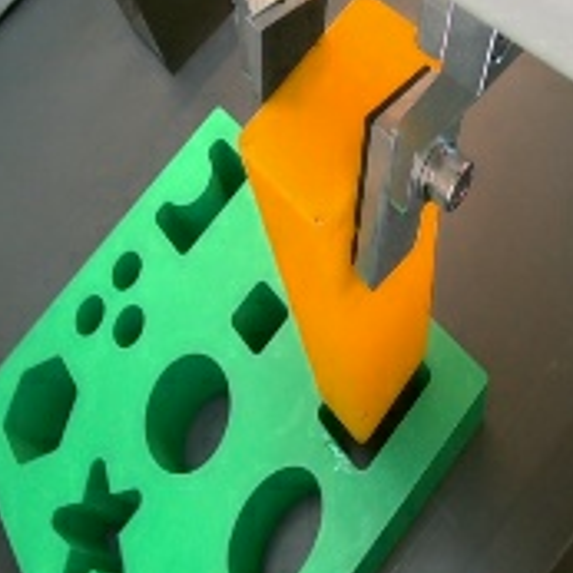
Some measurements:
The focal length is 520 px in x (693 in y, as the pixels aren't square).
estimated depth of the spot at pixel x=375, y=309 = 174 mm.
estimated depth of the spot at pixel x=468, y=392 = 251 mm.
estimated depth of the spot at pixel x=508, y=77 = 368 mm.
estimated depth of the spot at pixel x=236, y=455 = 274 mm.
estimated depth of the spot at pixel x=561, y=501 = 265 mm.
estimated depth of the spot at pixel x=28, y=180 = 479 mm.
